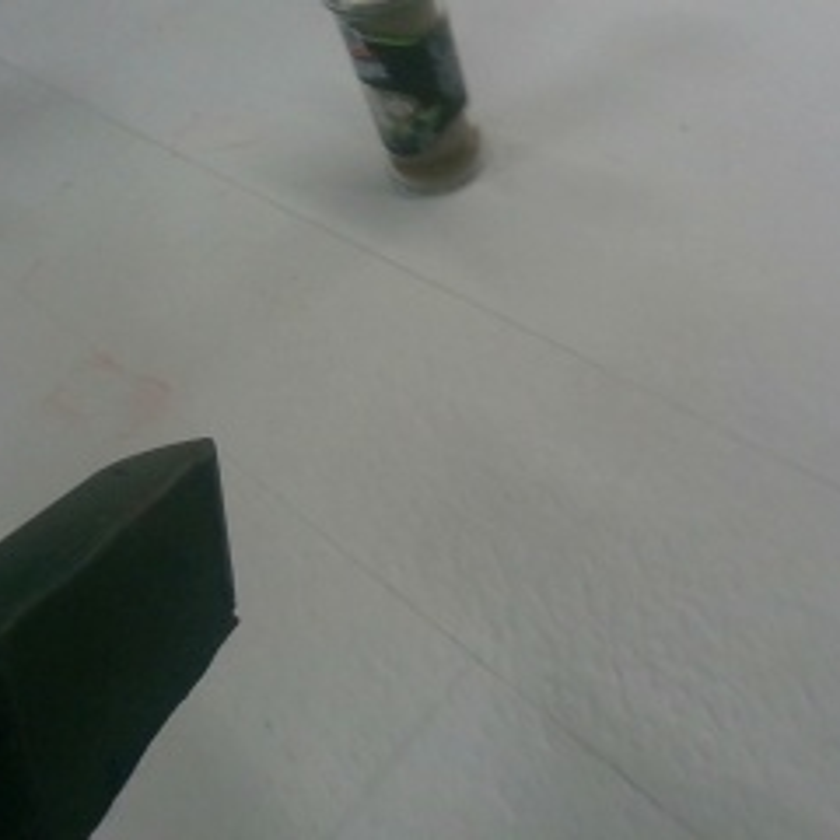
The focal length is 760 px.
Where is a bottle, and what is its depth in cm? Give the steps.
Position in the image: (418, 96)
Edge pixels: (366, 97), (457, 59)
Apparent span = √((457 − 366)² + (97 − 59)²) = 99 px
Physical span ≈ 3.5 cm
Distance = focal length × physical span / apparent span = 760 × 3.5 / 99 = 26.9 cm
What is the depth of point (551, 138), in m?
0.312
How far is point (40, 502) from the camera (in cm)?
24.5
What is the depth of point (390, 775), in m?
0.182
